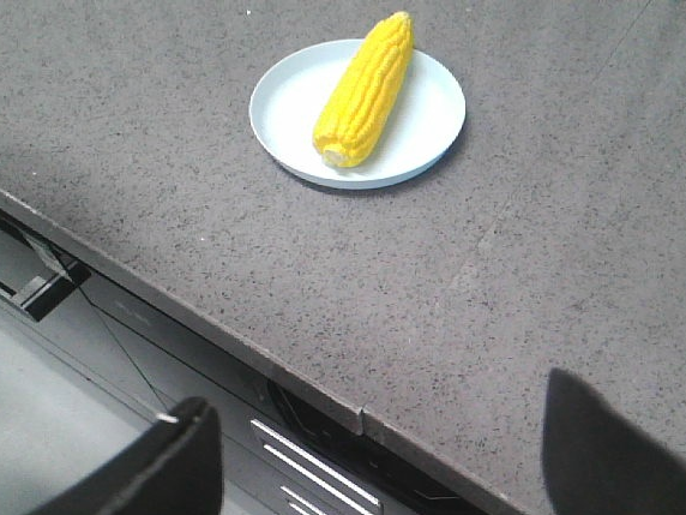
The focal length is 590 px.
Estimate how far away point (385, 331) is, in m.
0.40
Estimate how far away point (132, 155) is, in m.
0.50
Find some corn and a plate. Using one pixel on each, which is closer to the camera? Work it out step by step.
Corn: at (357, 108), depth ≈ 46.2 cm
Plate: at (290, 95), depth ≈ 53.4 cm
Depths: 46.2 < 53.4
Answer: corn
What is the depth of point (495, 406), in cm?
36.7
